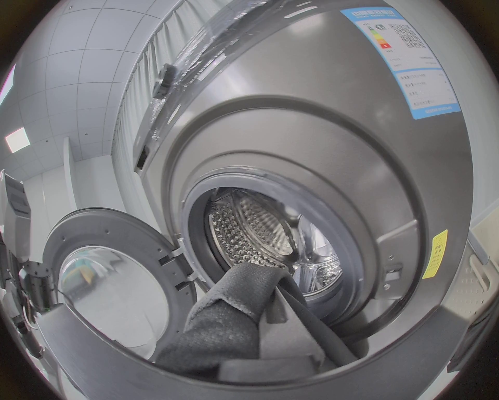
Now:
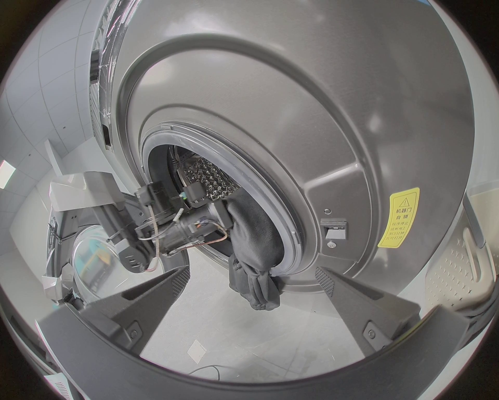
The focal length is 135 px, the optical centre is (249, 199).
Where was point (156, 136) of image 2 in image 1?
[232, 176]
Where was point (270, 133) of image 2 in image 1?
[366, 199]
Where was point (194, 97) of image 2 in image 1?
[305, 156]
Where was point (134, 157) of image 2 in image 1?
[170, 189]
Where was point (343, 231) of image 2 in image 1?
[397, 273]
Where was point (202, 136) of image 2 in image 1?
[300, 191]
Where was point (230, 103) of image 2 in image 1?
[341, 171]
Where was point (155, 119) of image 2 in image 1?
[236, 161]
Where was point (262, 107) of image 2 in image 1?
[367, 180]
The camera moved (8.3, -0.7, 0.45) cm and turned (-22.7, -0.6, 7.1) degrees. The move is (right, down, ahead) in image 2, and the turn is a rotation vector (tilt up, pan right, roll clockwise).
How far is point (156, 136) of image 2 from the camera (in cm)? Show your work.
Match in image 1: (232, 176)
Lens distortion: too large to triangulate
Estimated depth ≈ 12.7 cm
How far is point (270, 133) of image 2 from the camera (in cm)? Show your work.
Match in image 1: (366, 199)
Lens distortion: too large to triangulate
Estimated depth ≈ 7.7 cm
